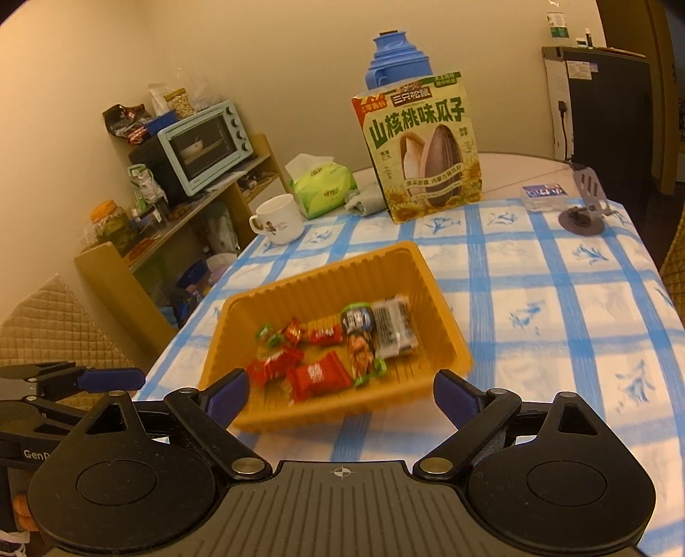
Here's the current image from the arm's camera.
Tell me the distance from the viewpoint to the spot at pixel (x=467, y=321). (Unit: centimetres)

The spot at pixel (x=467, y=321) sits about 35.8 centimetres away.

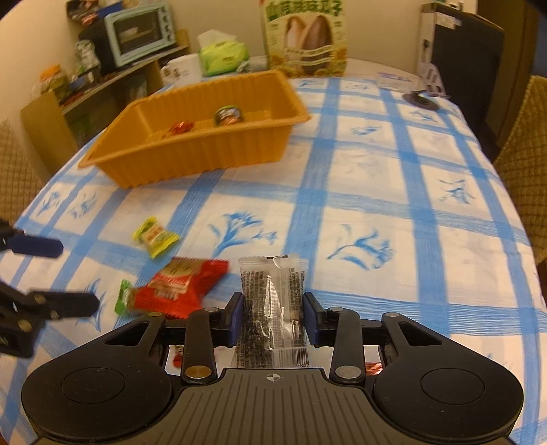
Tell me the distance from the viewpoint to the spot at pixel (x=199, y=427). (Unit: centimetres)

The spot at pixel (x=199, y=427) sits about 3.9 centimetres away.

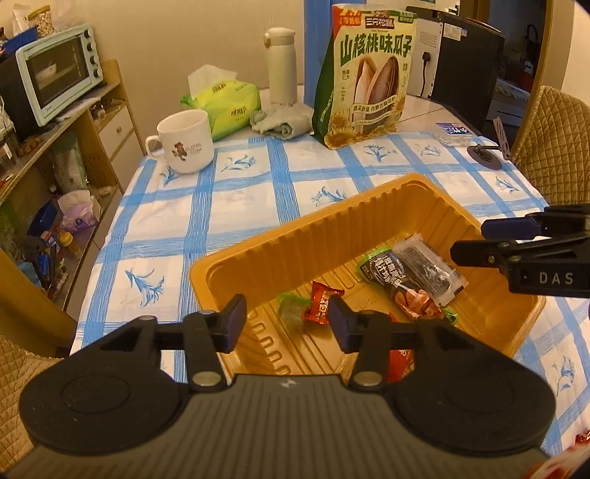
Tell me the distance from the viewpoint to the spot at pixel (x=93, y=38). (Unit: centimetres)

The spot at pixel (x=93, y=38) sits about 68.9 centimetres away.

